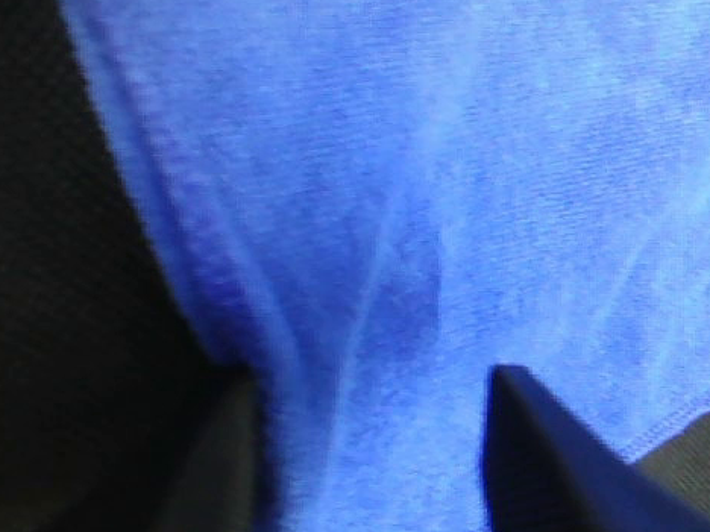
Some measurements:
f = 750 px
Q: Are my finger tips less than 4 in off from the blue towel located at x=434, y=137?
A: Yes.
